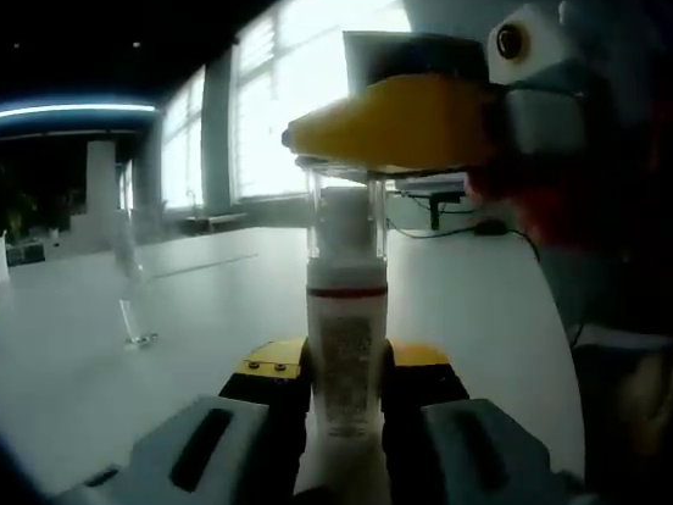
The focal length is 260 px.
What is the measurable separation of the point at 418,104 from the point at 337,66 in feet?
5.735

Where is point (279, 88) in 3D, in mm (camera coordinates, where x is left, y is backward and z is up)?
(443, -1685, 1259)

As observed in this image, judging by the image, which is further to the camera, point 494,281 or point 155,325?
point 494,281

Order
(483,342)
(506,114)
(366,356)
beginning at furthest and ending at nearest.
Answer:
(483,342), (366,356), (506,114)

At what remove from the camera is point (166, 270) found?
1.517 ft

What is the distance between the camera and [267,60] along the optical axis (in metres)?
1.721

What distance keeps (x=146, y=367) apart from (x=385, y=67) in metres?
1.049

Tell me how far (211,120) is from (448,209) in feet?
8.236

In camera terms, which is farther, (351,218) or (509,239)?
(509,239)

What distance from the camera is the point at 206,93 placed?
2.289 metres

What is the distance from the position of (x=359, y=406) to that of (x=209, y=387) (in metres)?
0.107

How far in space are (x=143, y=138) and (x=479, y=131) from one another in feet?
17.282

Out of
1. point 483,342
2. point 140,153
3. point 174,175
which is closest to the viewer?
point 483,342

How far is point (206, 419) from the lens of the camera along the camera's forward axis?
0.052 metres

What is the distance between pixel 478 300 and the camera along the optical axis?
238mm

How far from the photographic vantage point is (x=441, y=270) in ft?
1.184

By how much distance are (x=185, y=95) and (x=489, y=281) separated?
3.896m

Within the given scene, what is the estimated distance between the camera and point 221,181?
2.260 metres

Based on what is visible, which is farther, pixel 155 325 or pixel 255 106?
pixel 255 106

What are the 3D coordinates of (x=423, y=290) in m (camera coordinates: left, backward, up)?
(-0.101, -0.289, -0.046)

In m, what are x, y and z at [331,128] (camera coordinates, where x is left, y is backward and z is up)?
(0.002, -0.067, 0.034)

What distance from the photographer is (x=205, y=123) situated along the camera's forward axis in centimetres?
233.8

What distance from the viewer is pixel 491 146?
0.209ft
